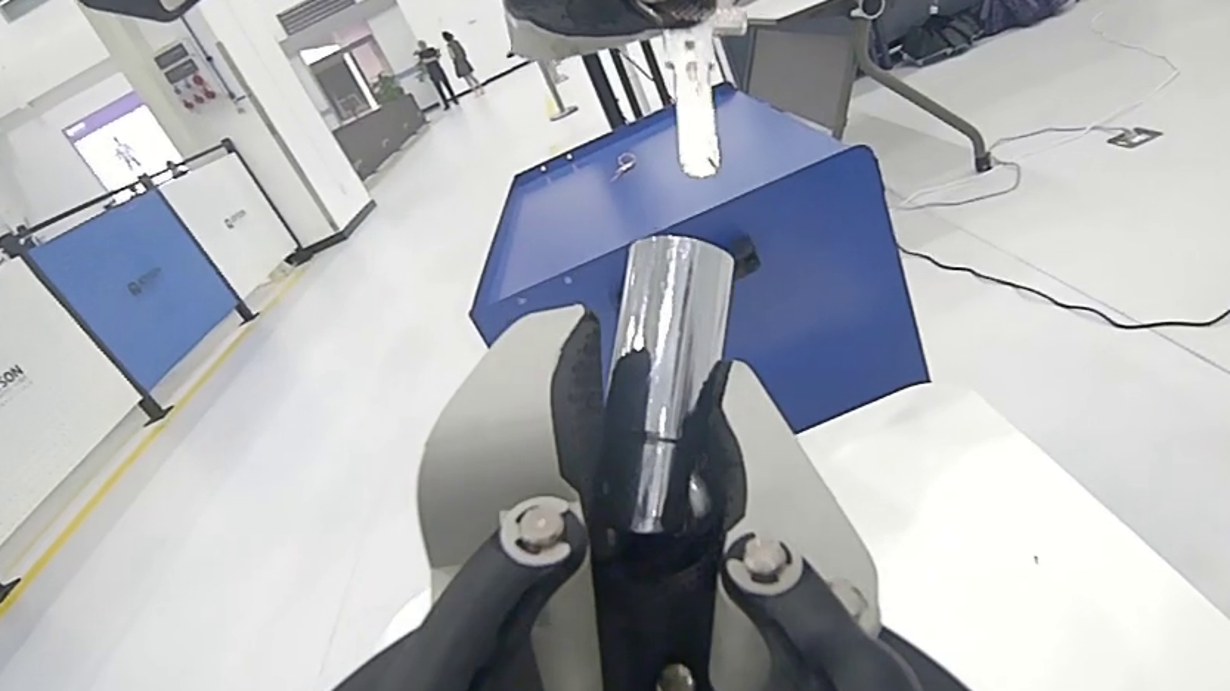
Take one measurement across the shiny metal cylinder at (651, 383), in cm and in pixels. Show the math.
Real size ≈ 1.5 cm
Edge pixels: (611, 376), (702, 392)
Apparent size = √((702 - 611)² + (392 - 376)²) = 92 px
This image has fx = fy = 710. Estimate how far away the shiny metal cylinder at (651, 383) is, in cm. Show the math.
Distance from the camera = focal length × real size / apparent size = 710 × 1.5 / 92 = 11.6 cm
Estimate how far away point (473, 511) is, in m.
0.093
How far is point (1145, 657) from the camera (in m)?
0.388
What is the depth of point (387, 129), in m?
7.130
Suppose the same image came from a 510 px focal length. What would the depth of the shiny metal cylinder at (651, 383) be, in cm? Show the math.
Distance from the camera = focal length × real size / apparent size = 510 × 1.5 / 92 = 8.3 cm
